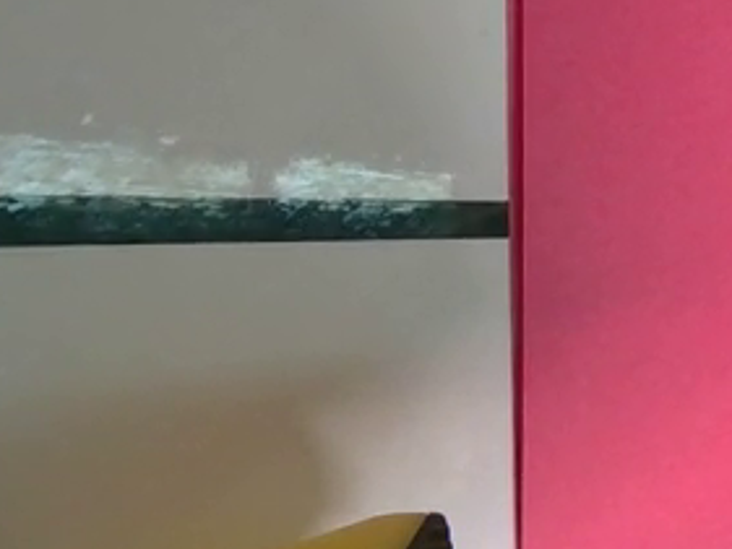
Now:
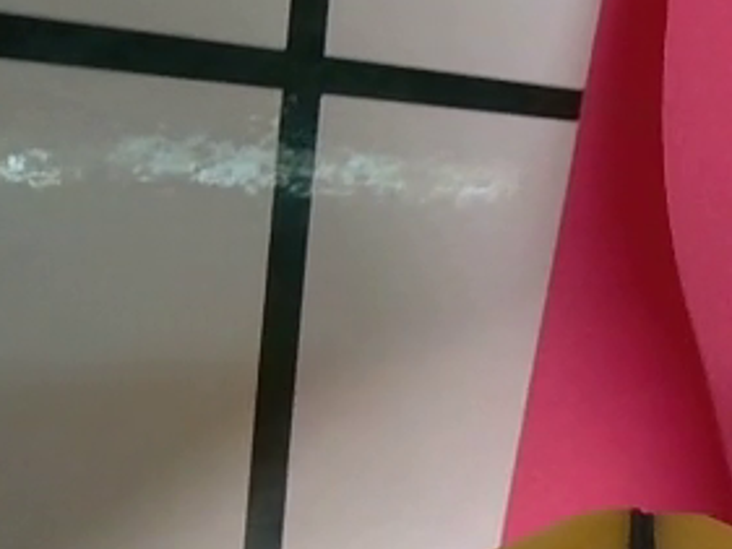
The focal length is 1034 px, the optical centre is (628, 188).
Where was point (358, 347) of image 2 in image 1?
out of view
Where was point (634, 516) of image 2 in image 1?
on the gripper
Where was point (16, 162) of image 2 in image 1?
out of view
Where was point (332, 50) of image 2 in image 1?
out of view
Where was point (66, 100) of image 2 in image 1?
out of view
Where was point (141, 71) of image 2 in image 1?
out of view
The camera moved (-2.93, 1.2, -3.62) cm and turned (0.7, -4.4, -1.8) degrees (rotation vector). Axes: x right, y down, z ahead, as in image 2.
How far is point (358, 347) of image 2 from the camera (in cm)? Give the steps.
Same point in image 1: out of view, so can't triangulate
Depth by eye: about 10.9 cm
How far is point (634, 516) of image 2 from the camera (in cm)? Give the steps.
Same point in image 1: it moves with the camera, so can't triangulate
Depth by eye: about 8.8 cm
